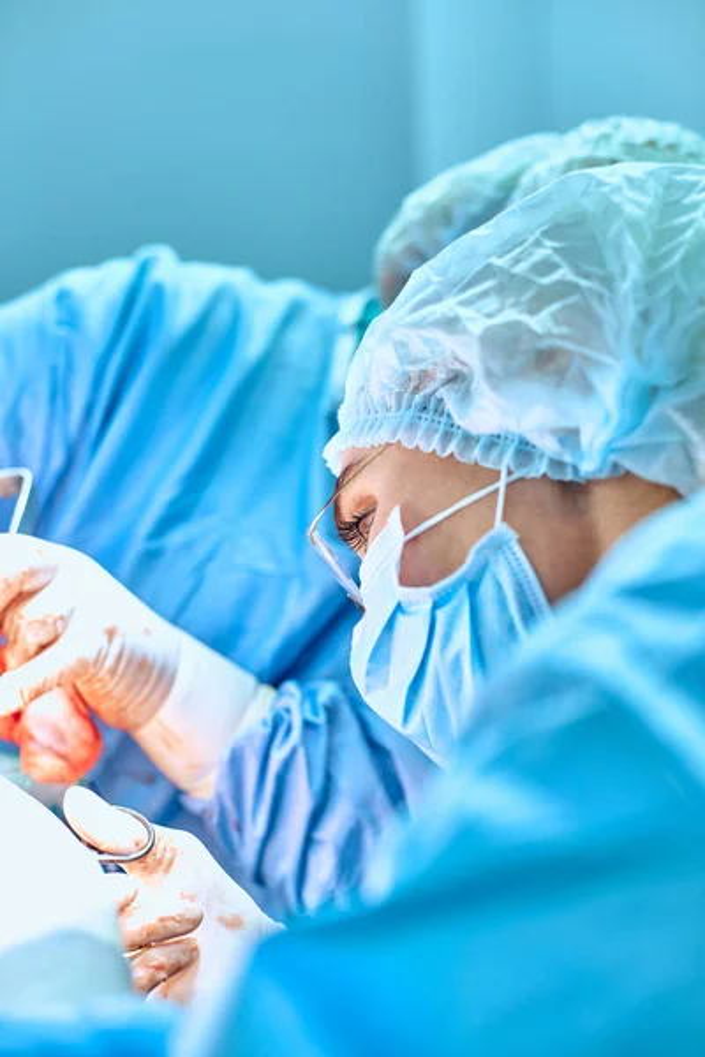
Q: If you measured from the camera, would the mask ear loop @ column 501, row 492 or the eyeglasses @ column 328, row 550 be closer?
A: the mask ear loop
Q: How do the latex glove @ column 171, row 904 and the hair net @ column 452, row 208 compare, which is closer to the camera?
A: the latex glove
